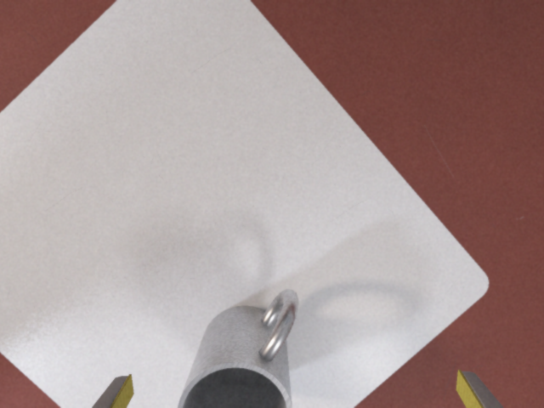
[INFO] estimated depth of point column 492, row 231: 0.32 m
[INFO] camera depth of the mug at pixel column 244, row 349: 0.25 m
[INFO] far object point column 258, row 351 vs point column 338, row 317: point column 338, row 317
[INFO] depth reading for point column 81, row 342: 0.33 m
